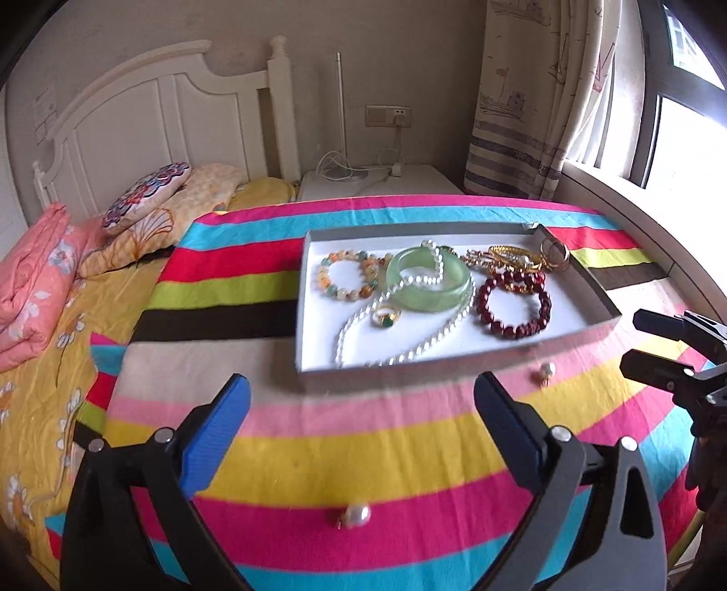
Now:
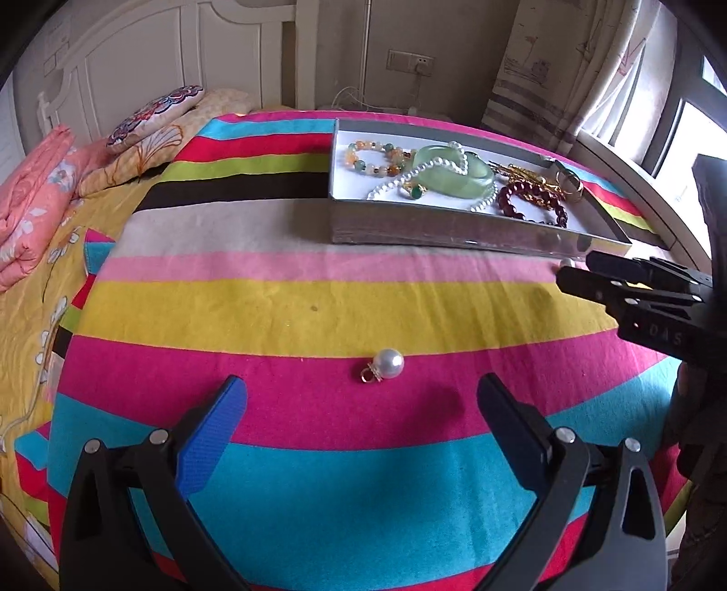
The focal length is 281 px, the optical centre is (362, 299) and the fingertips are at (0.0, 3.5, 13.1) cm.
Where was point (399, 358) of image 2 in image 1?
[366, 511]
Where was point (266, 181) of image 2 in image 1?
[245, 313]
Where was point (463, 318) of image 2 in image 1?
[429, 462]
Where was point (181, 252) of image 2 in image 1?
[178, 401]
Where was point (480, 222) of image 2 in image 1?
[447, 361]
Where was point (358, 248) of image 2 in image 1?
[332, 397]
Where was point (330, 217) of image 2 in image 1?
[300, 380]
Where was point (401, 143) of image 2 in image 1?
[375, 248]
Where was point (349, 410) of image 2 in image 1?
[330, 547]
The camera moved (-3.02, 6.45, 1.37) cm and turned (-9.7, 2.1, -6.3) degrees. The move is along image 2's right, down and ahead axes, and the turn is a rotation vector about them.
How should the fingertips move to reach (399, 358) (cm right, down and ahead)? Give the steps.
In image 1: (366, 511)
Lens distortion: too large to triangulate
Depth by eye ≈ 12.0 cm
Right of the camera = (x - centre x) × depth / focal length = (399 - 362) × 12.0 / 281 = 1.6 cm
Down from the camera = (y - centre y) × depth / focal length = (358 - 299) × 12.0 / 281 = 2.5 cm
Offset = (right, down, depth) - fingertips = (1.6, 2.5, 12.0) - (0.0, 3.5, 13.1) = (1.6, -1.0, -1.1) cm
If I closed now, would that point be between the fingertips? maybe
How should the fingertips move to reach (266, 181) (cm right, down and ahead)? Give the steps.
In image 1: (245, 313)
Lens distortion: too large to triangulate
Depth by eye ≈ 22.0 cm
Right of the camera ≈ -8.4 cm
Down from the camera ≈ -10.3 cm
Offset = (right, down, depth) - fingertips = (-8.4, -10.3, 22.0) - (0.0, 3.5, 13.1) = (-8.4, -13.8, 8.9) cm
If I closed now, would that point be between the fingertips? no
